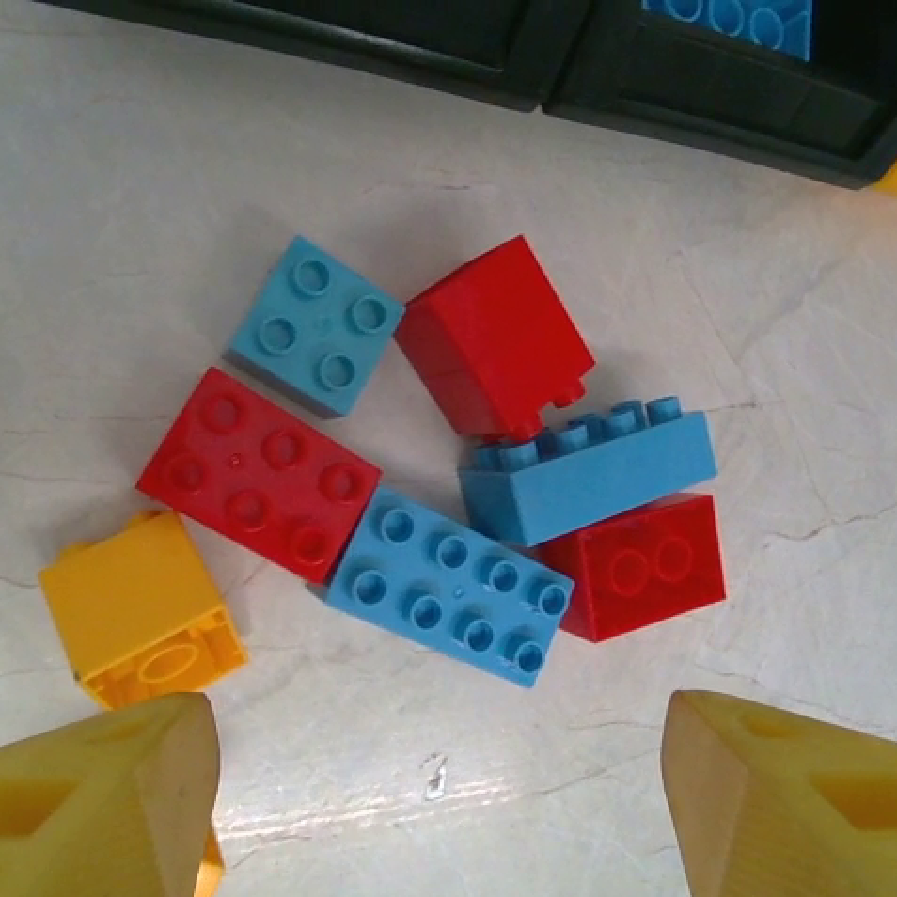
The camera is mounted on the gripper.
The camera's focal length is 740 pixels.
With image rows numbered from the top starting at zero, is the row number of the yellow cube @ (143, 612) larger than that of the flat red brick @ (260, 474)? Answer: yes
If the camera image is displayed rotated a half-turn, which side, left or right, would the long blue brick @ (448, 587) be on relative to the flat red brick @ (260, 474)? Answer: left
Is 'go right' good advice for getting the gripper to the yellow cube @ (143, 612), judging by the camera view? Answer: no
To approach the yellow cube @ (143, 612) from its side facing away from the gripper, should you come in from the left or right, in the camera's view? Answer: left
If this photo is mirrored horizontally, which side of the small blue square @ (316, 324) will the red cube @ (495, 335) be on, right or left? Answer: left
If sunlight bounced off a mirror at the flat red brick @ (260, 474) and landed on the red cube @ (495, 335), which way in the frame would the reflected light travel, left or right? Answer: right
